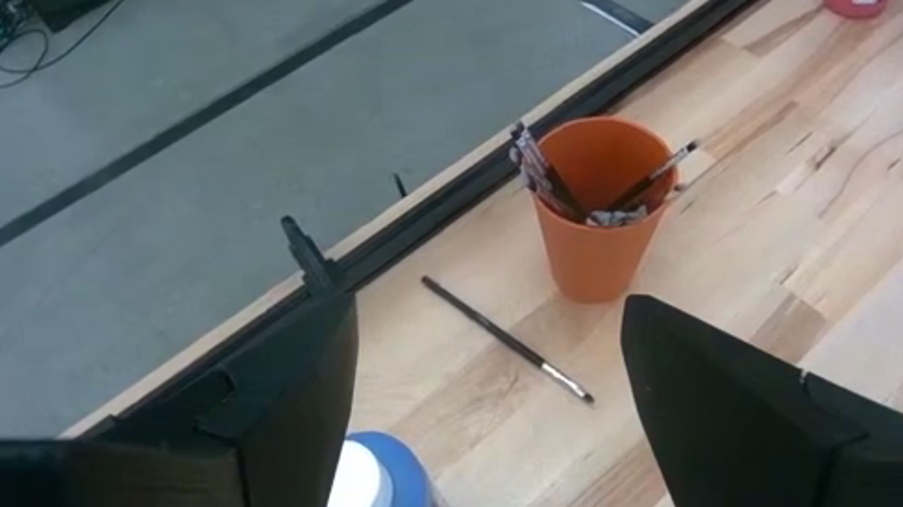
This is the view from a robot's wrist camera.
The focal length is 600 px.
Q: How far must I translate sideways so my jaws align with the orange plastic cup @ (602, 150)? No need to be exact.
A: 8 centimetres right
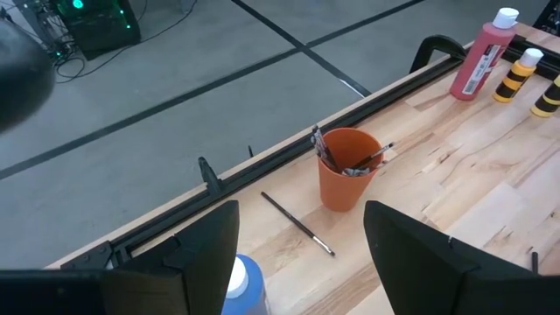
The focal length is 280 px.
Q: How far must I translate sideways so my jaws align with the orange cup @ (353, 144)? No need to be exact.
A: 9 centimetres right
